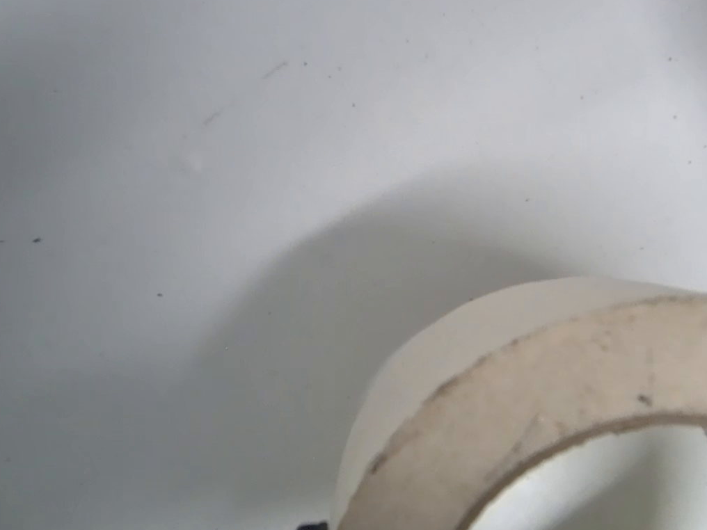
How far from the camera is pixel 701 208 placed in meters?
0.12

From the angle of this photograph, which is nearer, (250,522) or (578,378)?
(578,378)

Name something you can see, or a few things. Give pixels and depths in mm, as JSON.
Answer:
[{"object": "roll", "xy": [661, 364], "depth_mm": 65}]

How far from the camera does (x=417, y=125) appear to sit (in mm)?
126

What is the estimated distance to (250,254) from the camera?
126 millimetres

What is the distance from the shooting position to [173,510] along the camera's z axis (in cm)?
12.4

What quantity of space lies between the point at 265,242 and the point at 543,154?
0.255 feet

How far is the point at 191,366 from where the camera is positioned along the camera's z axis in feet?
0.41

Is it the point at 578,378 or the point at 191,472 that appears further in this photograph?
the point at 191,472

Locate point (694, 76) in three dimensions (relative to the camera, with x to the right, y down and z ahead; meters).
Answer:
(0.093, -0.048, 0.124)

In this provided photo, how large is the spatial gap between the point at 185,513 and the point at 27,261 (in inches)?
2.90

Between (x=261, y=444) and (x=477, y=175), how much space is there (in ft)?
0.29

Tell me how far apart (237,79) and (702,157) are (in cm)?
12.7

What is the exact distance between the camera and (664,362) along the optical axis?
65mm

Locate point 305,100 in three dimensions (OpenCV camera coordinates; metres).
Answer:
(-0.012, -0.040, 0.127)

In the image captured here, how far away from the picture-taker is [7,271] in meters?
0.12

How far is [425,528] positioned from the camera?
62mm
